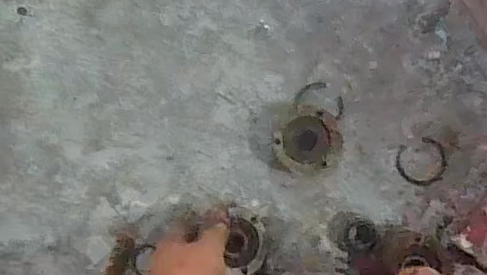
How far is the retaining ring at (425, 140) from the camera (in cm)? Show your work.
Endpoints: (395, 161), (446, 161)
Physical span ≈ 5.1 cm
Apparent span = 446 − 395 = 51 px
Focal length ≈ 510 px
Depth = focal length × physical span ÷ apparent span = 510 × 5.1 ÷ 51 = 51.0 cm
